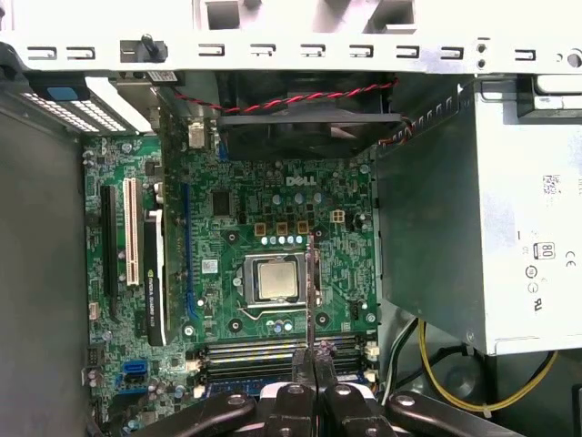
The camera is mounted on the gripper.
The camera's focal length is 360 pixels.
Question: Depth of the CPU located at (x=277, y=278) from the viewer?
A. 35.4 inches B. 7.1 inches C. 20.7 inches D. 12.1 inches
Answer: D

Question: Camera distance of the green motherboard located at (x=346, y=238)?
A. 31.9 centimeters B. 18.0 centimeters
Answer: A

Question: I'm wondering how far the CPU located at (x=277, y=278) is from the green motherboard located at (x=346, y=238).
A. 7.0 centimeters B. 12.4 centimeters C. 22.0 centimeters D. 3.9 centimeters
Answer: A

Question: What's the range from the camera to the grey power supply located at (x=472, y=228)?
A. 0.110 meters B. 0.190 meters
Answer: B

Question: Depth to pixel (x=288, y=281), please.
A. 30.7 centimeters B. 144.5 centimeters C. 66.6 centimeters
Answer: A

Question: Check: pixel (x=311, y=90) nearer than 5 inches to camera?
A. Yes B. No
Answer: B

